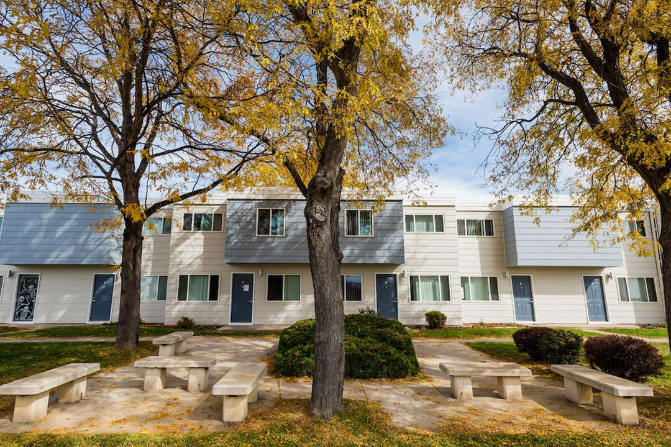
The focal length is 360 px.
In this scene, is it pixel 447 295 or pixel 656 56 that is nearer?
pixel 656 56

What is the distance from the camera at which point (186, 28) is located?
21.4 feet

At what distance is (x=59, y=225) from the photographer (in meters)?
16.7

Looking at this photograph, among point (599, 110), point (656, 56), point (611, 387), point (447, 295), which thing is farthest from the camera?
point (447, 295)

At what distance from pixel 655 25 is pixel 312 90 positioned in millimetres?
4797

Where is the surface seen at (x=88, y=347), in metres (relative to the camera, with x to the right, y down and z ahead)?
(-6.65, 3.35, 9.77)

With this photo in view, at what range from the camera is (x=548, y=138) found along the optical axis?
8578 mm

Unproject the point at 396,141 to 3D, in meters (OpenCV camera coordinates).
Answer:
(1.47, -1.98, 8.71)

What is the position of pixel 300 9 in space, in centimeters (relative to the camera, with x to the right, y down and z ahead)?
(-53, -321, 545)

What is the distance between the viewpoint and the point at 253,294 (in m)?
16.3

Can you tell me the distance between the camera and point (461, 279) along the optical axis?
57.6 ft

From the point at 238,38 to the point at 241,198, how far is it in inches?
409

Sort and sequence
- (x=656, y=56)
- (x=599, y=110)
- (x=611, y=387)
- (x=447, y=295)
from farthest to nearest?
(x=447, y=295)
(x=599, y=110)
(x=656, y=56)
(x=611, y=387)

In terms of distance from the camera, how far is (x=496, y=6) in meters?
7.43

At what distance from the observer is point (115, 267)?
994 cm

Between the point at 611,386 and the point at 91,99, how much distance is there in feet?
38.8

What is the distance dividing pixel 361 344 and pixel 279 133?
4.84 meters

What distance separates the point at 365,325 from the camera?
9914mm

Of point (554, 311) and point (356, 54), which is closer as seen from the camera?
point (356, 54)

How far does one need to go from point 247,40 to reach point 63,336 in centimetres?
1307

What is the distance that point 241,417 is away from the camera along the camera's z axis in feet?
16.1

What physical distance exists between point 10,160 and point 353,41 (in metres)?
8.05

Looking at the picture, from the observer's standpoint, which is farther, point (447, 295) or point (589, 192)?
point (447, 295)
